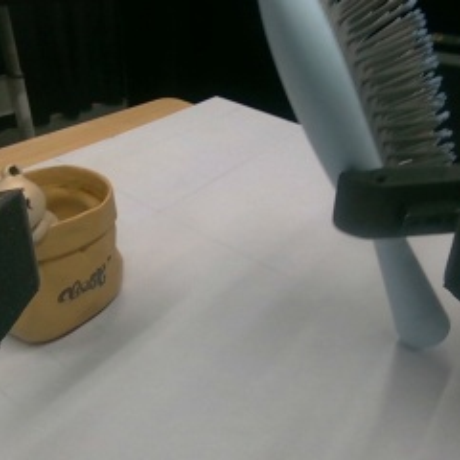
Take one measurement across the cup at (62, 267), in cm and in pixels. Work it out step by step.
Actual size ≈ 10.0 cm
Edge pixels: (41, 168), (76, 328)
Apparent size = √((76 - 41)² + (328 - 168)²) = 164 px
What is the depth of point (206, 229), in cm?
34.9
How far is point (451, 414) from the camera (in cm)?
22.4
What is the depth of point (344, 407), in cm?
22.3
